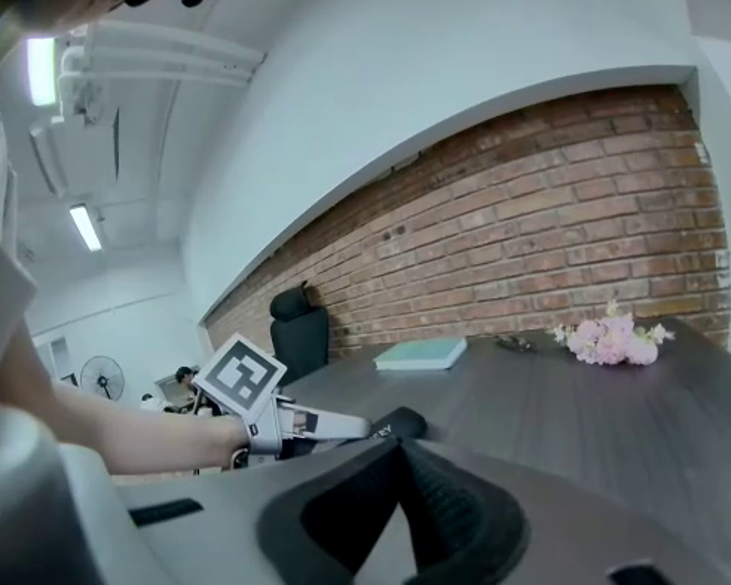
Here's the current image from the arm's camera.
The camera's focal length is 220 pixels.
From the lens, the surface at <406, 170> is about 793 millimeters away.
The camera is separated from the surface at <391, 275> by 903 millimeters.
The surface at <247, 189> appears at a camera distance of 1397 millimeters.
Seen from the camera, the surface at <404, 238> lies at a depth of 839 millimeters.
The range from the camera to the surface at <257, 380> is 198 millimeters.
